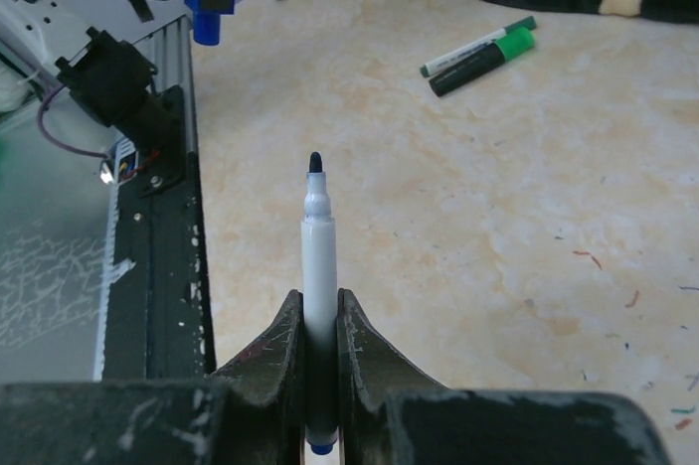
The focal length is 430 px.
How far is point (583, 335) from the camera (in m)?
0.290
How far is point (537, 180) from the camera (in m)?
0.358
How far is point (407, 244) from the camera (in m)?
0.374
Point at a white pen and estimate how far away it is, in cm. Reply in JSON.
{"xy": [317, 224], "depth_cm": 10.8}
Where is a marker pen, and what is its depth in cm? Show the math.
Location: (499, 52)
Edge pixels: (431, 88), (531, 35)
Span in pixels = √((531 − 431)² + (88 − 35)²) = 113 px
True span ≈ 10.8 cm
Depth = focal length × true span ÷ span in pixels = 430 × 10.8 ÷ 113 = 41.1 cm
